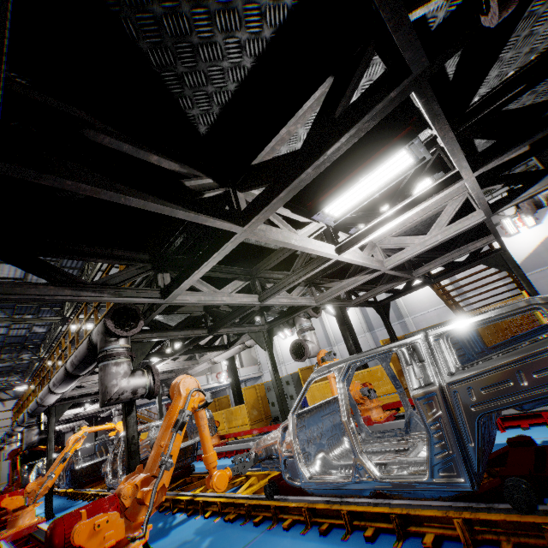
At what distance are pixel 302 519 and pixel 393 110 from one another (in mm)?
5329

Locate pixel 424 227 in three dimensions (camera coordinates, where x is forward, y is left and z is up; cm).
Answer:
(653, -358, 111)

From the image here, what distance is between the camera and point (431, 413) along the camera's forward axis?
2613mm

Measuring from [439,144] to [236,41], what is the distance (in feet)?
9.37

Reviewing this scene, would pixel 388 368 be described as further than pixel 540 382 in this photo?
Yes

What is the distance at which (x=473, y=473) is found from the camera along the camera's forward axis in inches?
96.9

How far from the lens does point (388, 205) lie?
4.33 metres

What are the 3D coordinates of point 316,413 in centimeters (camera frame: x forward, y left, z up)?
(469, -73, -238)

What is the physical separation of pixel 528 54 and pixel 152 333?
281 inches

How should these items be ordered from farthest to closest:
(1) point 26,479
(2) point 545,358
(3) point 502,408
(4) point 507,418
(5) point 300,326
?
(1) point 26,479, (5) point 300,326, (4) point 507,418, (3) point 502,408, (2) point 545,358

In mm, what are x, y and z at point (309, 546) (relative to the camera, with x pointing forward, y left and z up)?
(3209, -416, -3194)

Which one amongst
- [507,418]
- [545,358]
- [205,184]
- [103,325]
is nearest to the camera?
[545,358]

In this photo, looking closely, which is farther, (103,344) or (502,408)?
(103,344)

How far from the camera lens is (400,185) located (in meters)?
4.14

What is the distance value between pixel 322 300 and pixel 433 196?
3895mm

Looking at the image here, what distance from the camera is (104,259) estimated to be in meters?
3.82

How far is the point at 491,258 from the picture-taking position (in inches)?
309

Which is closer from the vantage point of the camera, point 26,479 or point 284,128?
point 284,128

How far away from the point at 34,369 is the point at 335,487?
26.1m

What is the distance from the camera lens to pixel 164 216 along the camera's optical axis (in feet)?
12.0

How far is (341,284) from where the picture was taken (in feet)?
21.8

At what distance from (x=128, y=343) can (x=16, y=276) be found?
11.3m

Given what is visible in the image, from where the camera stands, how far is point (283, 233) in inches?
143
